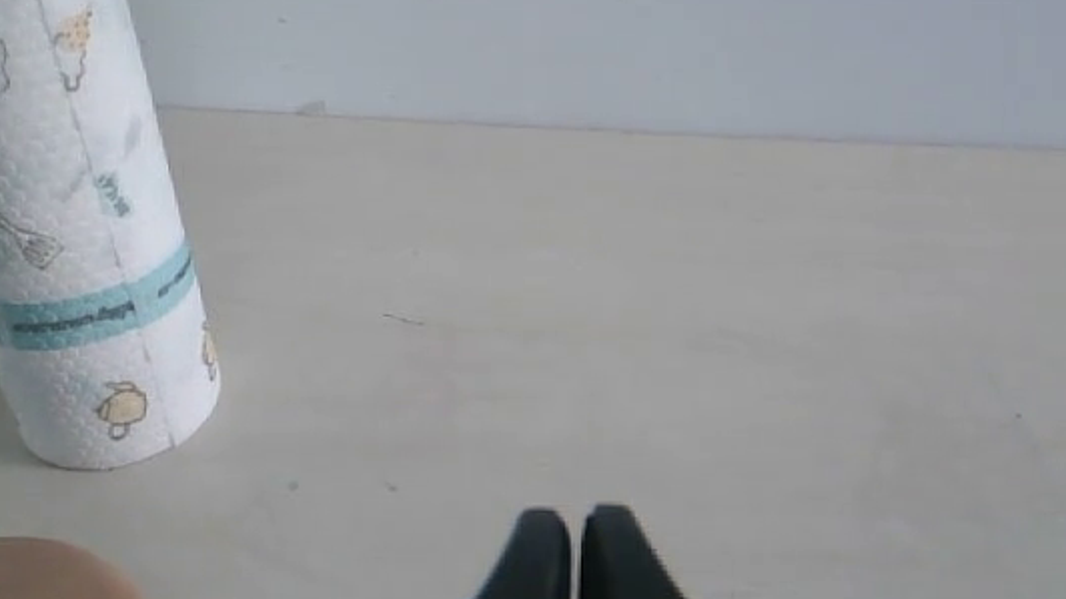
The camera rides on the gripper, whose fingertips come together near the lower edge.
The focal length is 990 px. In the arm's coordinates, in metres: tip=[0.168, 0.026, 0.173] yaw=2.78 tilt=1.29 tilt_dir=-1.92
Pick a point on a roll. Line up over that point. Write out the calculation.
Roll: at (77, 177)
Where the gripper would land: below the picture
Offset right in the picture: about -0.175 m
Offset up in the picture: about 0.228 m
Picture right, in the arm's axes = (cos(yaw), sin(yaw)) = (cos(2.78), sin(2.78)) = (-0.935, 0.354)
Picture up, in the arm's axes = (-sin(yaw), cos(yaw)) = (-0.354, -0.935)
Move = offset right * picture right + offset up * picture up = -0.175 * (-0.935, 0.354) + 0.228 * (-0.354, -0.935) = (0.083, -0.275) m
Goal = tip + move = (0.168, 0.026) + (0.083, -0.275) = (0.251, -0.249) m
Length of the move = sqrt(0.083^2 + (-0.275)^2) = 0.287 m
Lined up before the move (within 0.02 m)? 0.287 >= 0.02, so no
